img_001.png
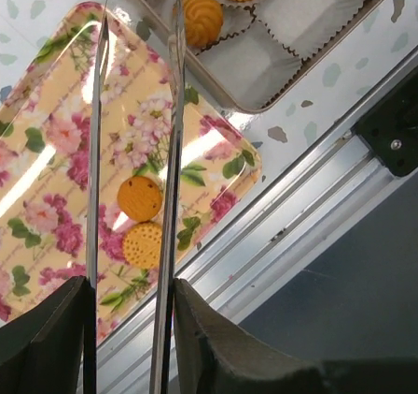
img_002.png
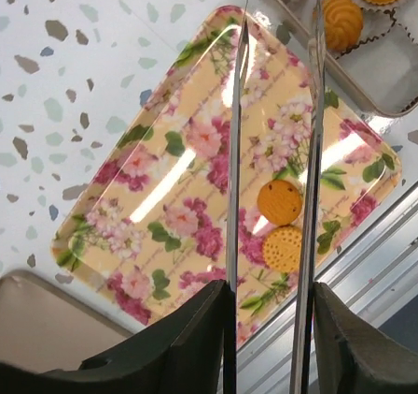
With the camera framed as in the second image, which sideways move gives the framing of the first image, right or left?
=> right
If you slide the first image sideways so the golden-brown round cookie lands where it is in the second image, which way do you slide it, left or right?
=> right
